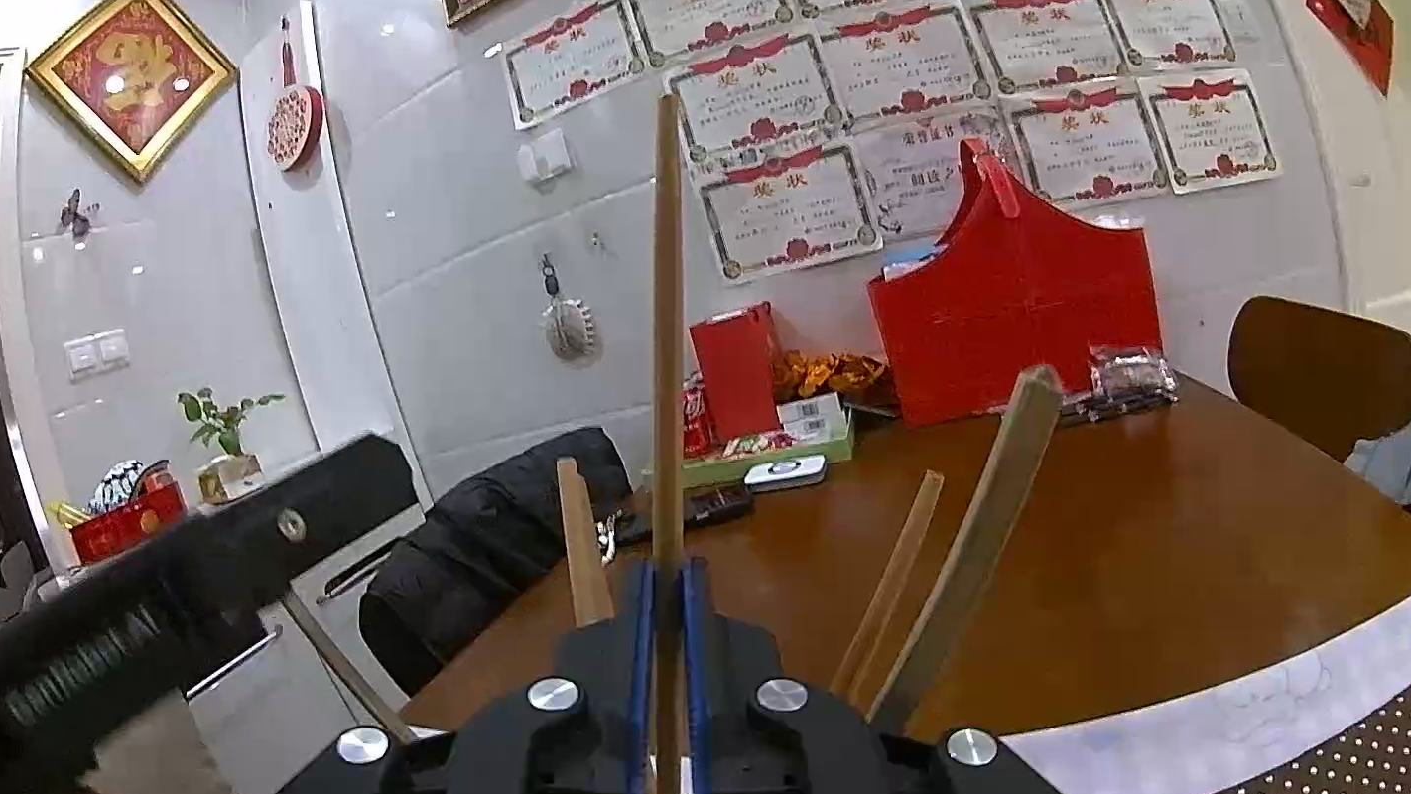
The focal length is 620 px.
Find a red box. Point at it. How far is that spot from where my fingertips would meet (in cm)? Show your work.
Where the fingertips would meet: at (672, 599), depth ≈ 12.9 cm
Red box: at (739, 347), depth ≈ 95.9 cm
Ahead = object depth − fingertip depth = 95.9 − 12.9 = 83.0 cm
Right of the fingertips ≈ 11.3 cm
Down from the fingertips ≈ -16.5 cm
Straight-line distance = √(ahead² + right² + down²) = √(83.0² + 11.3² + (-16.5)²) = 85.4 cm
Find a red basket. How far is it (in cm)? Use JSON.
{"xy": [1025, 285], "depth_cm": 71.5}
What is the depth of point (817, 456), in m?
0.780
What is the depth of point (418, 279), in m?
1.287
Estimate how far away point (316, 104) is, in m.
1.261
